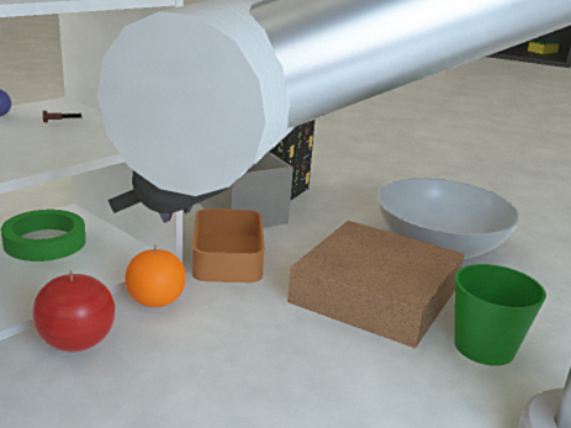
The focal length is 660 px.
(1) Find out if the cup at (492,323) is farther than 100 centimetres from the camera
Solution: no
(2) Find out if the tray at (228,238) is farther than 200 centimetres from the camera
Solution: no
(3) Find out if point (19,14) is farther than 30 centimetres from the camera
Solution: yes
